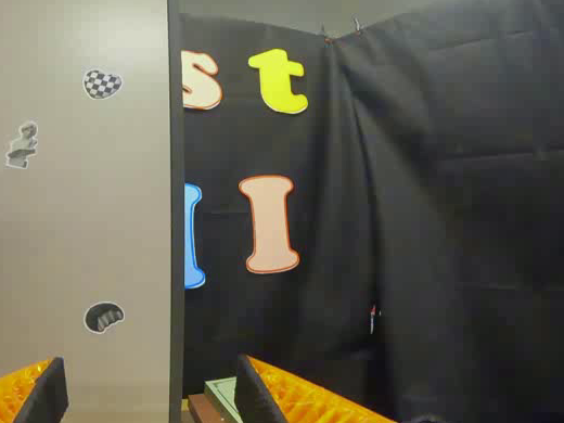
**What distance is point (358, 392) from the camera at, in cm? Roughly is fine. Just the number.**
95

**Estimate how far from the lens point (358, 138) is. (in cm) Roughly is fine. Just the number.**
108

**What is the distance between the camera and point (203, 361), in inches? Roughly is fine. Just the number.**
38

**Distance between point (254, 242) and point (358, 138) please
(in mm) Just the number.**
495

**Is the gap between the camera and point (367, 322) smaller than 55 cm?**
No

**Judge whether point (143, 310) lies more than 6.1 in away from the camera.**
Yes

